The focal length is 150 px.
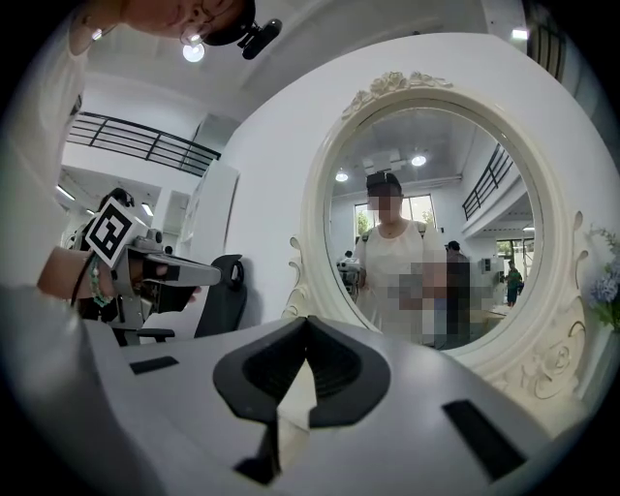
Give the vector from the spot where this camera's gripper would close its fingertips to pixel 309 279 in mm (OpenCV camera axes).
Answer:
(2, 24, 211)

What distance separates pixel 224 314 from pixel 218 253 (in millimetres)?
606

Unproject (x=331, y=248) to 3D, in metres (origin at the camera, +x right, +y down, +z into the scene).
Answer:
(0.045, 0.008, 0.331)

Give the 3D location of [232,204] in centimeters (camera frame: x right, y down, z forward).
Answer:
(-67.0, -33.5, 111.6)

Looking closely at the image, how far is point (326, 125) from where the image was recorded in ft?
1.620

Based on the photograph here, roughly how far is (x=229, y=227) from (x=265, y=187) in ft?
1.759

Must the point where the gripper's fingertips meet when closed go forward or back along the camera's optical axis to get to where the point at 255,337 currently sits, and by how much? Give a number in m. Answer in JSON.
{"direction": "back", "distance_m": 0.039}

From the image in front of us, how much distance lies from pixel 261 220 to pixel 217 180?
0.723m

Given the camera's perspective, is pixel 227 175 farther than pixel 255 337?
Yes

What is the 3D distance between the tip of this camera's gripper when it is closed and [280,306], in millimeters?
455

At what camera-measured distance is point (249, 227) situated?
2.616ft

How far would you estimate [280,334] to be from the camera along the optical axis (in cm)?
7.6

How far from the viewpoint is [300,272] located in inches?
13.72

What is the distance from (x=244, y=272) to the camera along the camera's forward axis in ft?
2.430

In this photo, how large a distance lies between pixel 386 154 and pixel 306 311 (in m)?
0.455

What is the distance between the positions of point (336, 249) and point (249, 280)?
1.781 feet

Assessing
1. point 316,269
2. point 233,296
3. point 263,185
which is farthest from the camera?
point 263,185

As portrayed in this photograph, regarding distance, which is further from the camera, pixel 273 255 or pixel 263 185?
pixel 263 185

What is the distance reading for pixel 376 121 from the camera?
1.051ft

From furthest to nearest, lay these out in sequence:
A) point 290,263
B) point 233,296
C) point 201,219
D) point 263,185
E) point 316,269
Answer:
point 201,219
point 263,185
point 233,296
point 290,263
point 316,269

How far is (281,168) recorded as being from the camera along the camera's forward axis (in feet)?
2.223

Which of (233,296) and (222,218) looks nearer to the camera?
(233,296)

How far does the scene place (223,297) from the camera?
639mm

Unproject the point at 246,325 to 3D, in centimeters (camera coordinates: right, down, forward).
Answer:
(-32.5, 39.9, 64.0)

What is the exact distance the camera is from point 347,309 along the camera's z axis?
0.265 meters

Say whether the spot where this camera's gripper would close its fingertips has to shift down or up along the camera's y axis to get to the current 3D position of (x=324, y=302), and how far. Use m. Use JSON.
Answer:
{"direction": "down", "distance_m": 0.064}

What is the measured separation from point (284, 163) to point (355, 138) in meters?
0.424
